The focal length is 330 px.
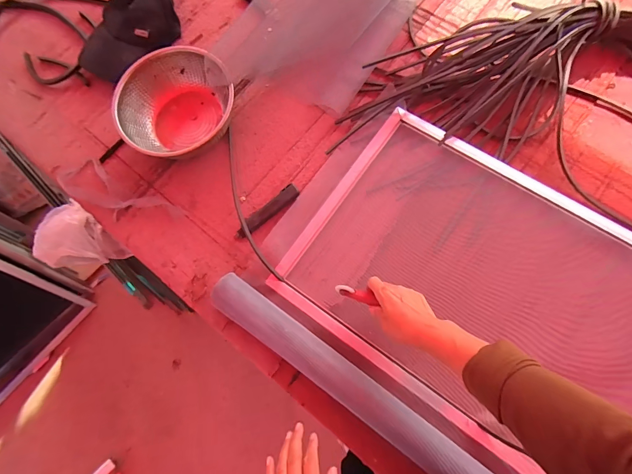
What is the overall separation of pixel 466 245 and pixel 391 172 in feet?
0.662

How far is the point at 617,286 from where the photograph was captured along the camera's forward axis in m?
0.583

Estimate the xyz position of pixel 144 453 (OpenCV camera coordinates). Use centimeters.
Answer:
(-63.4, 80.0, 122.8)

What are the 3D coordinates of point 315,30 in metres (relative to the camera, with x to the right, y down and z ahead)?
(-0.002, -0.502, 0.808)

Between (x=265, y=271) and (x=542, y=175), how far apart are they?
0.572m

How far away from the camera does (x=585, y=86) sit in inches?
27.31

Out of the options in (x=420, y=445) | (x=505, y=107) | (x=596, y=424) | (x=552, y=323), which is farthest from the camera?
(x=505, y=107)

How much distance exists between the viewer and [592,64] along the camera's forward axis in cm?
70.0

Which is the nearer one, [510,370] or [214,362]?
[510,370]

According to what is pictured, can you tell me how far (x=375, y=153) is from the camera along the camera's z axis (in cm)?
68.8

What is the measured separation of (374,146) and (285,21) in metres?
0.413

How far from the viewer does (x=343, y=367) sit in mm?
579

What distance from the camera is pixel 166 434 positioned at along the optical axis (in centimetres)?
124.0

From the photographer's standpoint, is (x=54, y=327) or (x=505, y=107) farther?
(x=54, y=327)

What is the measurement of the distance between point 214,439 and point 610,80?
61.51 inches

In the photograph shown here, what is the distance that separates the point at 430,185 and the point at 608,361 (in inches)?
16.82

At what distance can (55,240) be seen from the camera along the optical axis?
2.341 ft

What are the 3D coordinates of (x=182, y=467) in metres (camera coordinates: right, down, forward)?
(-0.494, 0.851, 1.227)

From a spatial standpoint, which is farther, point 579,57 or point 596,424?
point 579,57

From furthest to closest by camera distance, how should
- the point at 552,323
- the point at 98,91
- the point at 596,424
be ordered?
the point at 98,91 > the point at 552,323 > the point at 596,424

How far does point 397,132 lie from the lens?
2.257ft

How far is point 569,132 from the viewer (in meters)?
0.673

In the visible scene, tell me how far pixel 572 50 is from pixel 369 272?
60.6 centimetres
